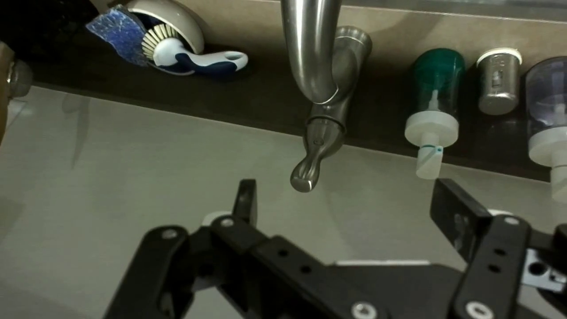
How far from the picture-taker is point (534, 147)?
0.354 metres

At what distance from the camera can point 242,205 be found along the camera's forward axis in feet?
0.426

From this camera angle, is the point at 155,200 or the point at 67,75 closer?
the point at 155,200

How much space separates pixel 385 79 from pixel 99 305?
1.760 ft

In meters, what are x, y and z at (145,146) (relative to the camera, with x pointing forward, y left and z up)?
(0.551, 0.238, 0.023)

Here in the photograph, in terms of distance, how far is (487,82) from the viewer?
37.8cm

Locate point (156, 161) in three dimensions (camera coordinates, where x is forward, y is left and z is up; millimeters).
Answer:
(540, 214, -2)

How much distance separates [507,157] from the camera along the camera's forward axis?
16.64 inches

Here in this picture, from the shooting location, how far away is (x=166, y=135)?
55.2cm

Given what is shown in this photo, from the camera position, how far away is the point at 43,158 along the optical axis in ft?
1.886

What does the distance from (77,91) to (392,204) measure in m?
0.595

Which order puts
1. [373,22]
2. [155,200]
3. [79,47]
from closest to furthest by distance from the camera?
[373,22]
[155,200]
[79,47]

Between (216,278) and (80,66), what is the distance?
0.661 m

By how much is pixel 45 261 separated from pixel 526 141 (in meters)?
0.711

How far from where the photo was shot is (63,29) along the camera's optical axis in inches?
21.52

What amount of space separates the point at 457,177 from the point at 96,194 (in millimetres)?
554

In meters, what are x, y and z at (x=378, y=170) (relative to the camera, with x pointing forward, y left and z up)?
(0.466, -0.134, -0.015)

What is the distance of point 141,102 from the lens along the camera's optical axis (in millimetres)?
575

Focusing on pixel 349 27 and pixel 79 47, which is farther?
pixel 79 47

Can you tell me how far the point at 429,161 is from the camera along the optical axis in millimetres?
338

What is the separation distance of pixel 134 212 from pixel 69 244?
4.48 inches

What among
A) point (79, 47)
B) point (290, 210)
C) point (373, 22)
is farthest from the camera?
point (79, 47)

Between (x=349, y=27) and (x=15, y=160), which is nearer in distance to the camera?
(x=349, y=27)
